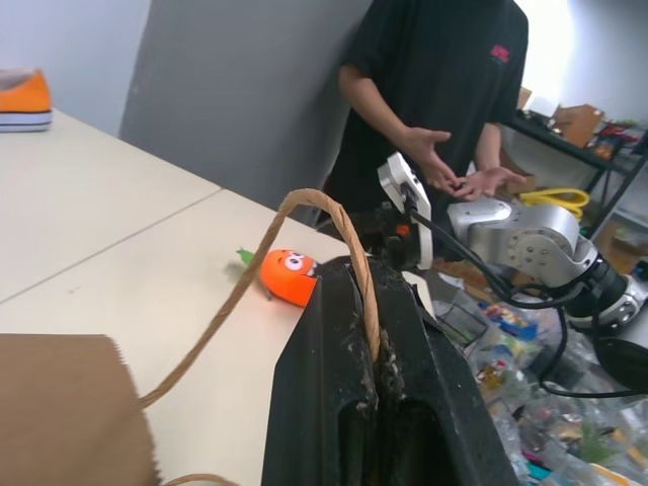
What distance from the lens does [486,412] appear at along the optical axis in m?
0.060

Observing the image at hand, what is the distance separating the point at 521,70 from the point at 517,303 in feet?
2.653

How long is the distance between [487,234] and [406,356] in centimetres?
33.1

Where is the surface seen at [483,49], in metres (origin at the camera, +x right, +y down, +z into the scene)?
(0.359, -0.442, 0.895)

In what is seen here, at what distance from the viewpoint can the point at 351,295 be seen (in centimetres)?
7.3

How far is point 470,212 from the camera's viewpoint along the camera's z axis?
0.374 metres

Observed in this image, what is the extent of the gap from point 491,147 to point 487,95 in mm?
123

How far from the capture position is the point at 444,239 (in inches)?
14.23

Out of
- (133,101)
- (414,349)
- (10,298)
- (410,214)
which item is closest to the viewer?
(414,349)

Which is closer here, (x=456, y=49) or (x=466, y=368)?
(x=466, y=368)

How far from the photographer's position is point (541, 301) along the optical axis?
1.217 feet

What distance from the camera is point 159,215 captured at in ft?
1.605

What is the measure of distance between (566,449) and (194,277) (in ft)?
4.557

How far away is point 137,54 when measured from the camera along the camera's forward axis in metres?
0.845

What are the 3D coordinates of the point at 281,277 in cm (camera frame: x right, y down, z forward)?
(-4.2, 3.4, 40.0)

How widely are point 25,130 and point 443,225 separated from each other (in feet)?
1.811

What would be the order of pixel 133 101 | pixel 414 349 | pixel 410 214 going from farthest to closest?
pixel 133 101, pixel 410 214, pixel 414 349

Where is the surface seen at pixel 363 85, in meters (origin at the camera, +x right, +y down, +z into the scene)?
(0.092, -0.368, 0.922)

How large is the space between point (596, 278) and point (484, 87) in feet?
2.322

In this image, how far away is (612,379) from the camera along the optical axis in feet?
1.240

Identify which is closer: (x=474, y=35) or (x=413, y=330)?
(x=413, y=330)

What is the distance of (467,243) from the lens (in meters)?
0.374

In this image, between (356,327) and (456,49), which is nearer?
(356,327)
